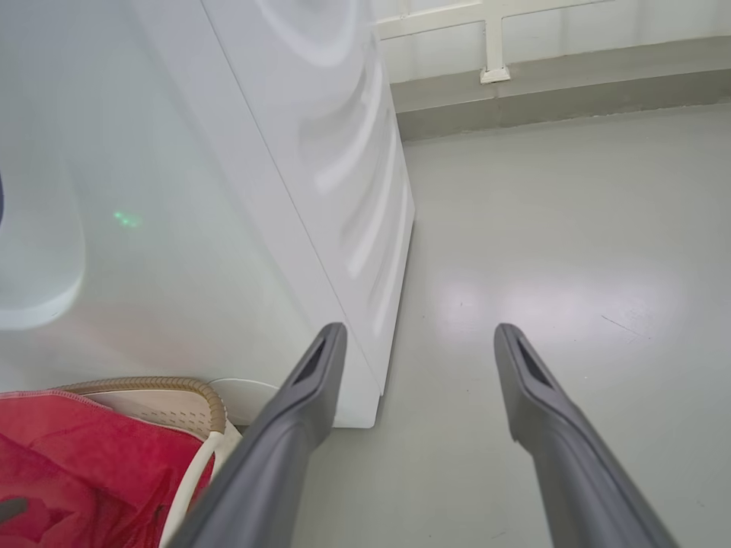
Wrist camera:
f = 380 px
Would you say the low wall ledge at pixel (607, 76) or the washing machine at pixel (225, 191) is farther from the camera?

the low wall ledge

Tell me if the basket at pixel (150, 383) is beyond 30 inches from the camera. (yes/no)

no

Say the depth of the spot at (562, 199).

24.9 inches

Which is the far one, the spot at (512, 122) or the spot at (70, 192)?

the spot at (512, 122)

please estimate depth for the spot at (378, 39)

20.2 inches

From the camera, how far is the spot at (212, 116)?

7.7 inches

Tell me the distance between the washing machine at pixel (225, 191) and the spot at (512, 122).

33.5 inches

